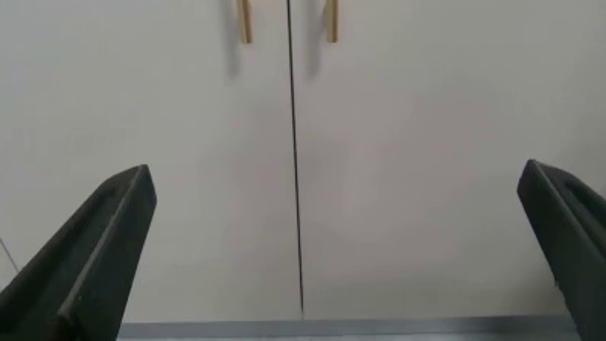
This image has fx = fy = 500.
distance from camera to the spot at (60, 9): 482 millimetres
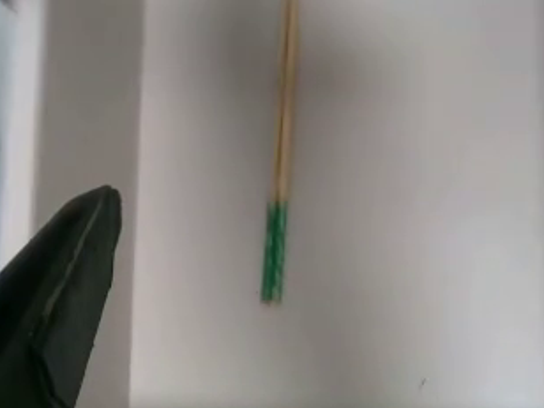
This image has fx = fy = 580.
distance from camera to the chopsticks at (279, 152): 424 millimetres
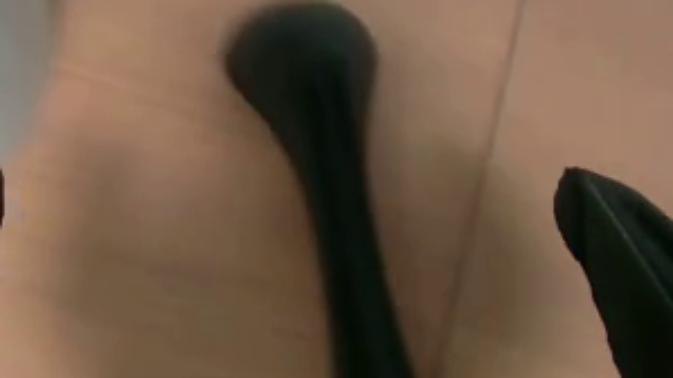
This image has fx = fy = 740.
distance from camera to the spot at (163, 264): 194 millimetres
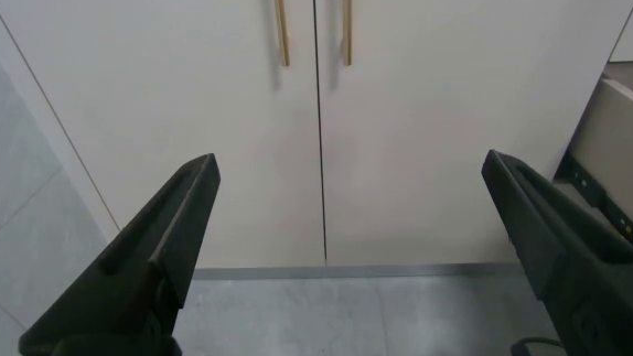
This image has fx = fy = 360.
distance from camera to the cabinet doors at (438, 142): 568 millimetres
